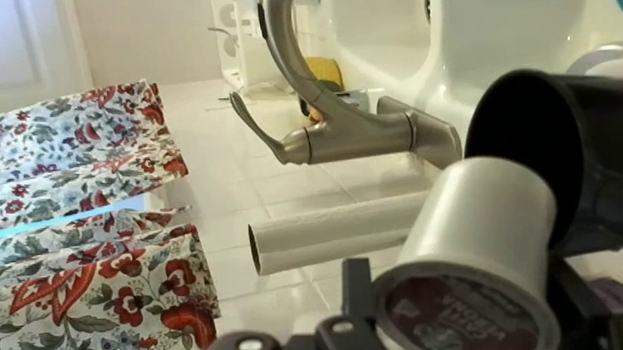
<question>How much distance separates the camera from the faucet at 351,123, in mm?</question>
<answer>775</answer>
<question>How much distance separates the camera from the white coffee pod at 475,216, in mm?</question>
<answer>144</answer>
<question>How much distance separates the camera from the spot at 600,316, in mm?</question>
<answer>126</answer>
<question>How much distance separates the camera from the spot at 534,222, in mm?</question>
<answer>148</answer>
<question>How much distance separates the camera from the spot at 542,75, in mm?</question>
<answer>222</answer>
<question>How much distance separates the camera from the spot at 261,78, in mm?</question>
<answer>1355</answer>
